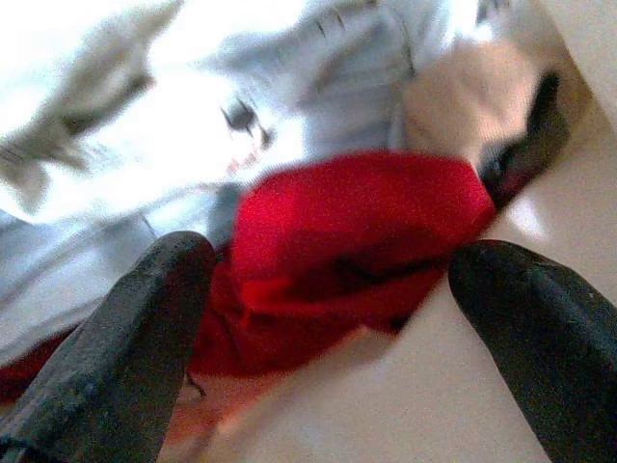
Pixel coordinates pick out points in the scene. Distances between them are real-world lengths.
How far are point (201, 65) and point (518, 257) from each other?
91 millimetres

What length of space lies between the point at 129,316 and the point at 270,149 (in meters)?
0.065

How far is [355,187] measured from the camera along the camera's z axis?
0.355 ft

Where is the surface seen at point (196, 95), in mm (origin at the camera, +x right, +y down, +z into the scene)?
(-31, -37, 108)

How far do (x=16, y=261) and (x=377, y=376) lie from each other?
0.126 metres

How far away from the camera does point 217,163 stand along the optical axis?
11.2cm

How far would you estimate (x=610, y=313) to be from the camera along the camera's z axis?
0.218ft

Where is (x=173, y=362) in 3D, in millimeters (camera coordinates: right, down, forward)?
(-26, 26, 76)

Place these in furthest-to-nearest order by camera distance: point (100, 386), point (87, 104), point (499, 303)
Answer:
point (87, 104)
point (499, 303)
point (100, 386)

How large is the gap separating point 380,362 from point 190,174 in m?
0.075

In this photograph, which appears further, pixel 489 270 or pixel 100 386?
pixel 489 270

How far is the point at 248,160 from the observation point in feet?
0.373

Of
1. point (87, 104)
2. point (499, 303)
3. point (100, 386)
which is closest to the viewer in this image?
point (100, 386)

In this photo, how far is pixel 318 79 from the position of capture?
0.376 feet

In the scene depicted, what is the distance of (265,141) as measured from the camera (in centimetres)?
11.4

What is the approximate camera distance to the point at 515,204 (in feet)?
0.354

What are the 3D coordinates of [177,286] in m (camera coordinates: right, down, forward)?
(-0.026, 0.012, 0.077)

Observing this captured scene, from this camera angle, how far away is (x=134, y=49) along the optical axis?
9.8 centimetres

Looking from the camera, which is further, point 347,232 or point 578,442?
point 347,232

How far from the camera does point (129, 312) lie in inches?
2.56

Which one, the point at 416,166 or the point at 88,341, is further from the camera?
the point at 416,166

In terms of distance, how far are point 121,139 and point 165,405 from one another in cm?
7.0

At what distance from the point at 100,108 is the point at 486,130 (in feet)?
0.334
